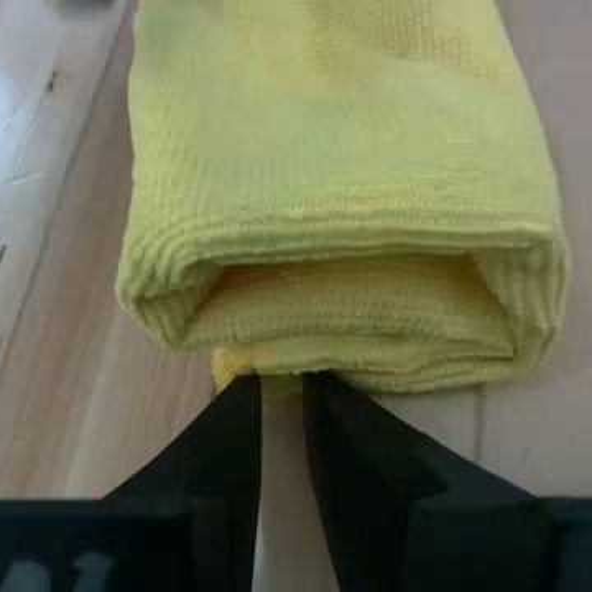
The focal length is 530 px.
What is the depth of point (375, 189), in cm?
7.5
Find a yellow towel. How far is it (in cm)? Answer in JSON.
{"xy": [346, 244], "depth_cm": 7.5}
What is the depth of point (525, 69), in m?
0.123
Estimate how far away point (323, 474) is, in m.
0.088
